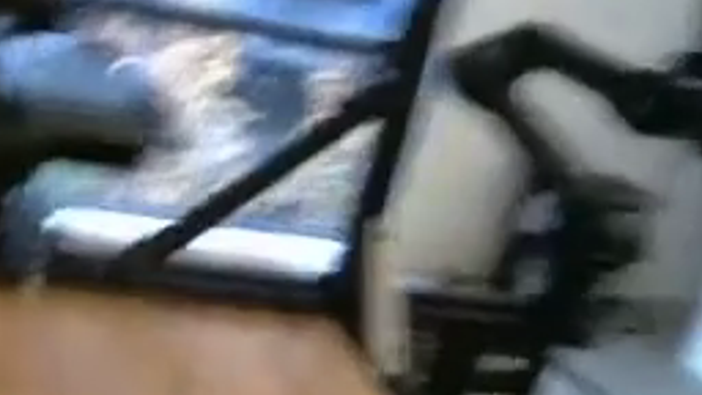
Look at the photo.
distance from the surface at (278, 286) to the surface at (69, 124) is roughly 43 cm
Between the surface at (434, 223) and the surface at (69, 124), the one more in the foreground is the surface at (69, 124).
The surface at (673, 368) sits 404 cm from the camera.
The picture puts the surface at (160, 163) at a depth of 118 cm.
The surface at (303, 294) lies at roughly 90 cm from the camera.
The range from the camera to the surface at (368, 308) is 85 cm.
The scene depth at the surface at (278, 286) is 90 cm.
